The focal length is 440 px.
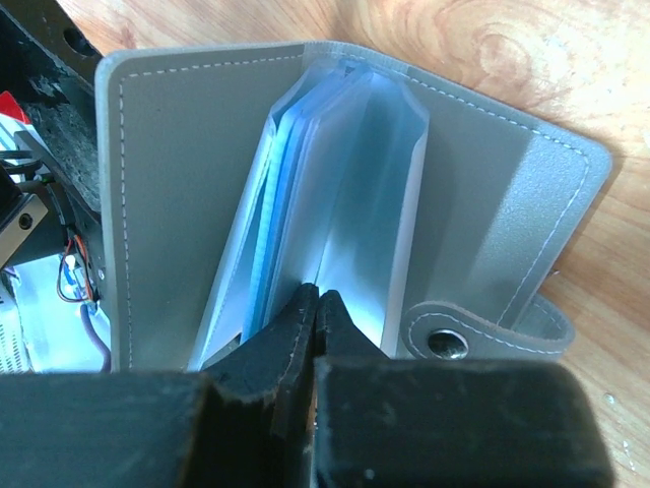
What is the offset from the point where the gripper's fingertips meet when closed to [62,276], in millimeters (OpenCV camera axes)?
(-243, 13, 262)

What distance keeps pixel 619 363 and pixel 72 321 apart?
52.7 cm

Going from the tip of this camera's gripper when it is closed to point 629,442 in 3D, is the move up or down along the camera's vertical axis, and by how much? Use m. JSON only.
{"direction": "down", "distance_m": 0.035}

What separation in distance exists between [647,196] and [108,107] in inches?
4.41

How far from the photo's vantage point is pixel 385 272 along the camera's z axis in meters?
0.130

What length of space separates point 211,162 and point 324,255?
5.0cm

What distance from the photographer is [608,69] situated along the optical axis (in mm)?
91

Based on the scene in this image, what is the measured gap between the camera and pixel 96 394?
3.3cm

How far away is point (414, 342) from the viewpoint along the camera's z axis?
126 mm

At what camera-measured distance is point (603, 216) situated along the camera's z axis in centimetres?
10.0

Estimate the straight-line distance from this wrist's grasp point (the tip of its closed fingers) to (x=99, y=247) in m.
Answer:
0.260

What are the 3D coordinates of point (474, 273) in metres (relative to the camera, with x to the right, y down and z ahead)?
(0.044, 0.009, 0.125)

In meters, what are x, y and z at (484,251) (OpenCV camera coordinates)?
(0.045, 0.002, 0.122)

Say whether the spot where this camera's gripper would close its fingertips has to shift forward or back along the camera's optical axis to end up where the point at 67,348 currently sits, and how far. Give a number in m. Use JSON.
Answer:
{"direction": "forward", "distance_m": 0.406}

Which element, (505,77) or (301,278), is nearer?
(505,77)

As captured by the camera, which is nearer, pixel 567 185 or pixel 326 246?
pixel 567 185

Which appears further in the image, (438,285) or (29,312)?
(29,312)

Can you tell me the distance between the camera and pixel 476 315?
11.9 centimetres

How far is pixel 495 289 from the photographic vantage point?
123mm

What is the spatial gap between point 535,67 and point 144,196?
0.310ft

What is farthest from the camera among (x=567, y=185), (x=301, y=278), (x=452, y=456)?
(x=301, y=278)

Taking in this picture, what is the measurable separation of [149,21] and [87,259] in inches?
8.82

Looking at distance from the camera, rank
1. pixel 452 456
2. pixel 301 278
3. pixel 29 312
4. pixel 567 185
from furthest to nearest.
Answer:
pixel 29 312, pixel 301 278, pixel 567 185, pixel 452 456

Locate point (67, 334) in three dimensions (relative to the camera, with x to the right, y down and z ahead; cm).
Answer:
(-31.2, 11.0, 53.4)

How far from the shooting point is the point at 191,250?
11.4cm

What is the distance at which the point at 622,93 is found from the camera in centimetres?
9.1

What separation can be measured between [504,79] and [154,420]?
10.8 cm
